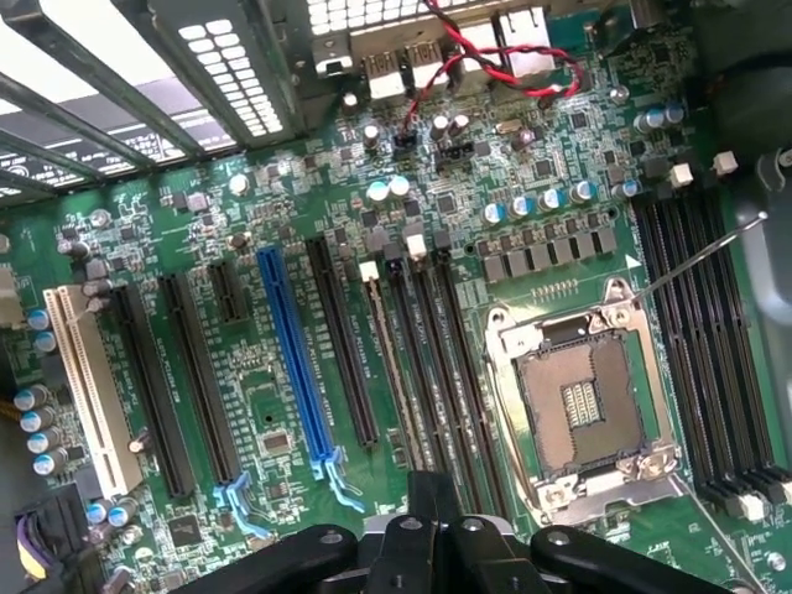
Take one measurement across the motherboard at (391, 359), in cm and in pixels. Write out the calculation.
True size: about 32.0 cm
Edges: (27, 430), (749, 290)
Size in the image = sqrt((749 - 27)^2 + (430 - 290)^2) = 735 px
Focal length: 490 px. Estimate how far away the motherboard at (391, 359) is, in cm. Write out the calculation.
Depth = focal length * true size / size in the image = 490 * 32.0 / 735 = 21.3 cm
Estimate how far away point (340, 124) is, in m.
0.208
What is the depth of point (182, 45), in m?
0.117
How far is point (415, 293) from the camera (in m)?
0.211
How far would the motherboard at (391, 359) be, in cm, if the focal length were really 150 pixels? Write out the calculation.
Depth = focal length * true size / size in the image = 150 * 32.0 / 735 = 6.5 cm
